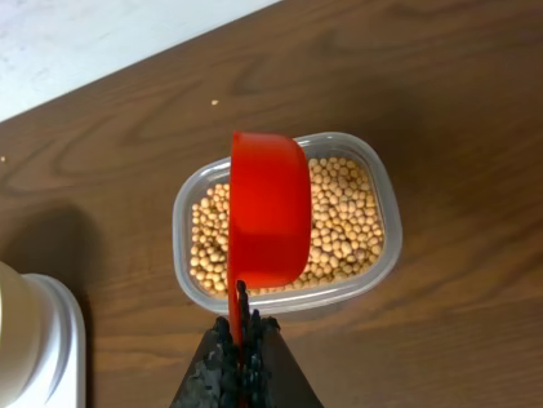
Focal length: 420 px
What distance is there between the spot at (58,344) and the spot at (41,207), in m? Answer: 0.183 metres
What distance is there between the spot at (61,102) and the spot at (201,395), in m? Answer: 0.544 metres
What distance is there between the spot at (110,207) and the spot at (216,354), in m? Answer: 0.388 metres
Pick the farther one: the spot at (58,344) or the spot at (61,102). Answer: the spot at (61,102)
